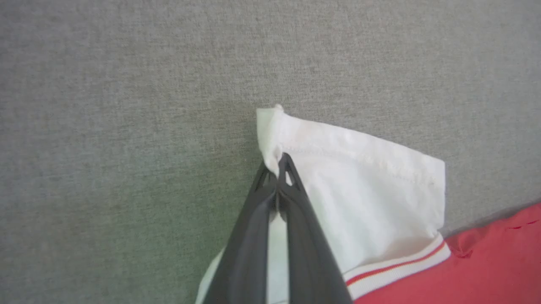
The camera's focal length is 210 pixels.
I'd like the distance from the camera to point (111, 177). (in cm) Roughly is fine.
10 cm
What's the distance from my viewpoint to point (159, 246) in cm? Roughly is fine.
10 cm
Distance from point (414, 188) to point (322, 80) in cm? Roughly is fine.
10 cm
